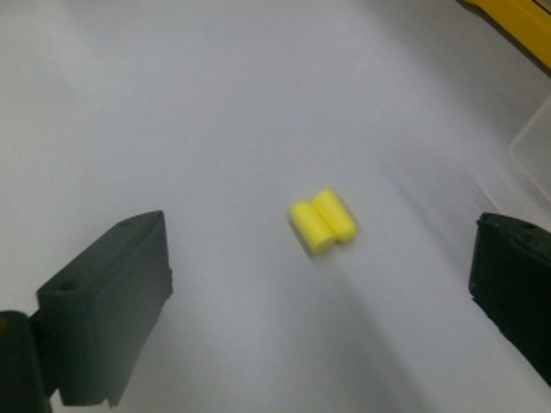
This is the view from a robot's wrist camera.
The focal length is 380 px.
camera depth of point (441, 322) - 6 inches
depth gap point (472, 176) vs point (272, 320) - 1 inch
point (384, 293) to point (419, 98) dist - 5 inches
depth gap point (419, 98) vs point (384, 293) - 2 inches
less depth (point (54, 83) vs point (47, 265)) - point (47, 265)
